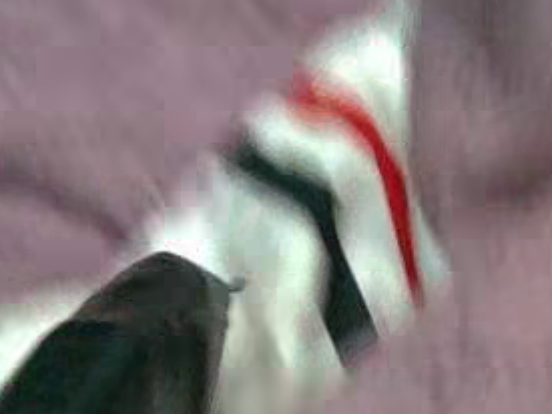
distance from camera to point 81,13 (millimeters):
247
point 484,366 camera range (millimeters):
93
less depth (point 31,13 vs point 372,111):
point 372,111
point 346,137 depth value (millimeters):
128
